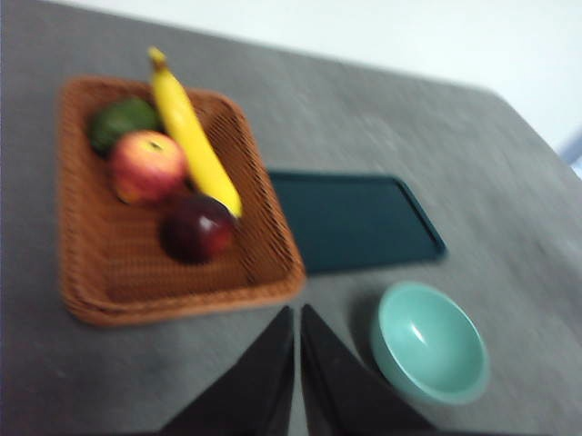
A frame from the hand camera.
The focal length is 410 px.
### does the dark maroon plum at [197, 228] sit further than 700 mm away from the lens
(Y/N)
N

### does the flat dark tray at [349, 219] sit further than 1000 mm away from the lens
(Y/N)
N

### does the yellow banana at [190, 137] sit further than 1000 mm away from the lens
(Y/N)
N

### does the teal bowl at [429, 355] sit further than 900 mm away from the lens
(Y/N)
N

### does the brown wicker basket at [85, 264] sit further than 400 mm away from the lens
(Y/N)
N

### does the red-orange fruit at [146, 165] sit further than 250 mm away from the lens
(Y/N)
Y

